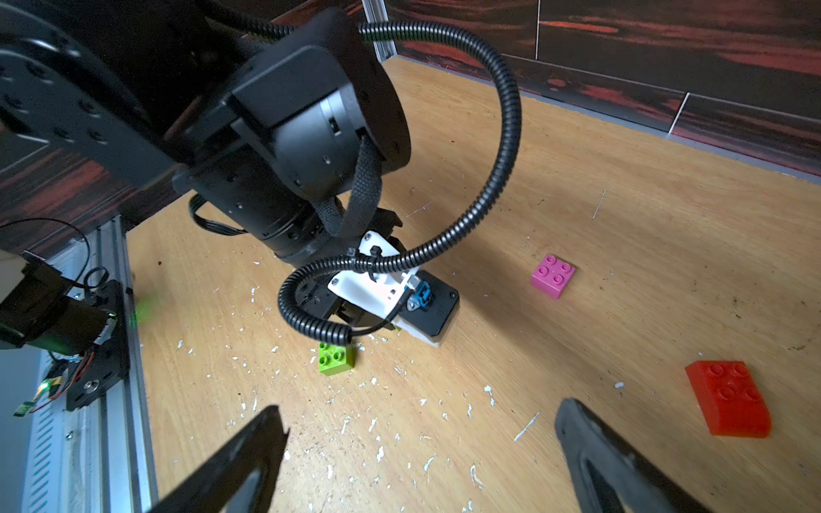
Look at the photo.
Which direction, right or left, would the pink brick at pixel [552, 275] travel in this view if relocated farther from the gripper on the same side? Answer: right
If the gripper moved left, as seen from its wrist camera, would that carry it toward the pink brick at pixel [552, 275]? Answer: no
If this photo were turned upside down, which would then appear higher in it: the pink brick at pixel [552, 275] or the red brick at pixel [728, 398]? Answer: the red brick
